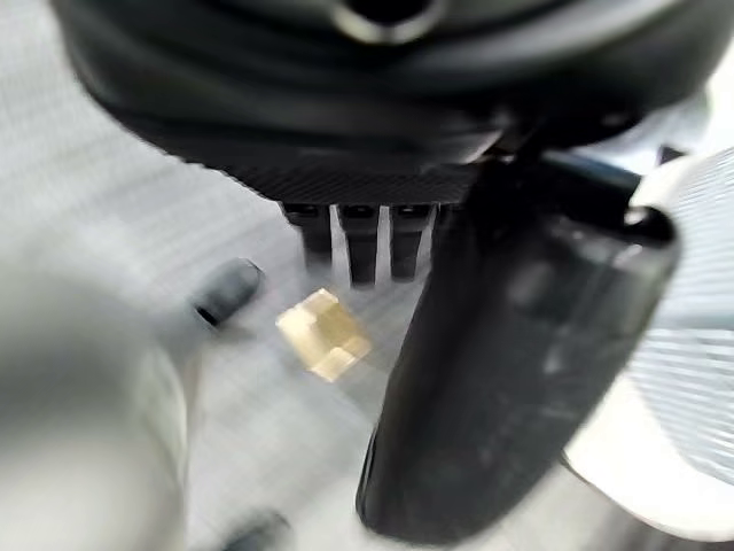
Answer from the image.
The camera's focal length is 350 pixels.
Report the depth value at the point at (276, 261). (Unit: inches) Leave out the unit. 23.2
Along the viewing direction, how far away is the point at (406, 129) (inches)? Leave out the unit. 2.1
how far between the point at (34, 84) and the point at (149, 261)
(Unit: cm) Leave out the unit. 30.1
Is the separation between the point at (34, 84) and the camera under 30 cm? No
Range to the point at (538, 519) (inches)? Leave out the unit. 29.5
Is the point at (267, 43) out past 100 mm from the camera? No
